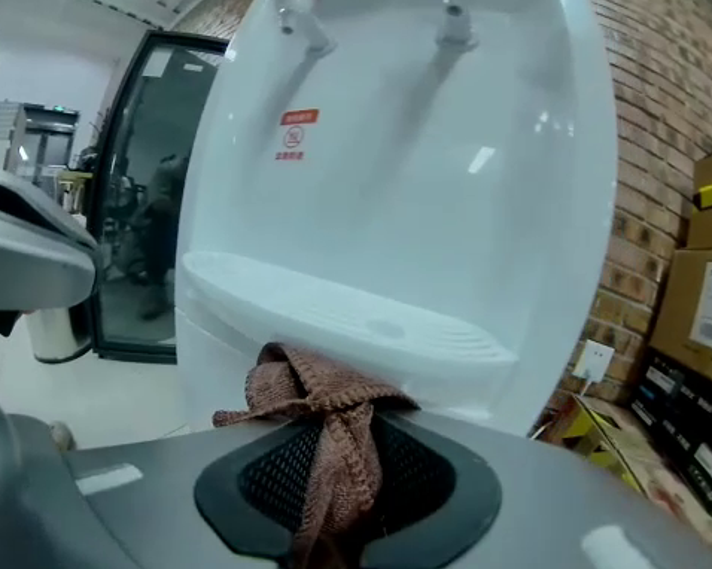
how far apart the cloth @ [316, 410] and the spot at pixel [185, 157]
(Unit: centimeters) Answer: Approximately 75.2 cm.
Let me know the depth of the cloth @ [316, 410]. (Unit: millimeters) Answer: Approximately 83 mm.
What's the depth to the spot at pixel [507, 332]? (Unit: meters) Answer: Approximately 0.100 m.
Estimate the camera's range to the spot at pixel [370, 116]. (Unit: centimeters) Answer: Approximately 13.3 cm.
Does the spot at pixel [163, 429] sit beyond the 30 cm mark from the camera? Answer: Yes.
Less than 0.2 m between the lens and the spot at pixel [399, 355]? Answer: Yes.
